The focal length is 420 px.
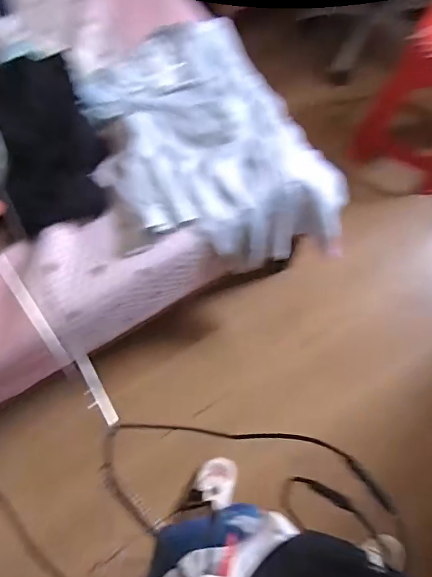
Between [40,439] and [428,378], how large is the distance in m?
1.39

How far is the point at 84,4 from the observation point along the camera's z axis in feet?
3.57

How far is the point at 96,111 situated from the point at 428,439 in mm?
1603

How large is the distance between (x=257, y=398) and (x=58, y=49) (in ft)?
4.23

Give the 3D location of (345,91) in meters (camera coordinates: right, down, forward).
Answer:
(0.483, -0.735, 1.577)

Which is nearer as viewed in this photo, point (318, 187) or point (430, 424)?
point (318, 187)

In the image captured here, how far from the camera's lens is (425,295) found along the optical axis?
158.8 cm

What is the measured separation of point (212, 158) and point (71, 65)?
386 mm

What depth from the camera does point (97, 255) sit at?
834 mm

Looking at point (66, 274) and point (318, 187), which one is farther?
point (318, 187)

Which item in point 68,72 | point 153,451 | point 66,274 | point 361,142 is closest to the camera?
point 66,274

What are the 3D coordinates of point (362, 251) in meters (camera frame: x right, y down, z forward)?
(0.572, -0.143, 1.646)

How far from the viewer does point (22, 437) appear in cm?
124.0

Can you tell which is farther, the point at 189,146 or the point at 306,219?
the point at 306,219

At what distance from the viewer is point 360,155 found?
5.181 ft

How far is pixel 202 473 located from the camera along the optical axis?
121.0cm

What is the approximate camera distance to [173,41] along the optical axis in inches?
39.17

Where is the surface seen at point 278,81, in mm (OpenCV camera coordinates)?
(248, -818, 1670)

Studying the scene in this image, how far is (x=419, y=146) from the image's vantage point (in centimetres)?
145.7

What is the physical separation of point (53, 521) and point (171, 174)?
1.09 metres

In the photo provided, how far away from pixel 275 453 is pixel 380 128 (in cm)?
118.2

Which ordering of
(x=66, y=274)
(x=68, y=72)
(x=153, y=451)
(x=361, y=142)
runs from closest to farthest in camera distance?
1. (x=66, y=274)
2. (x=68, y=72)
3. (x=153, y=451)
4. (x=361, y=142)

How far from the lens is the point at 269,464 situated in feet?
4.57
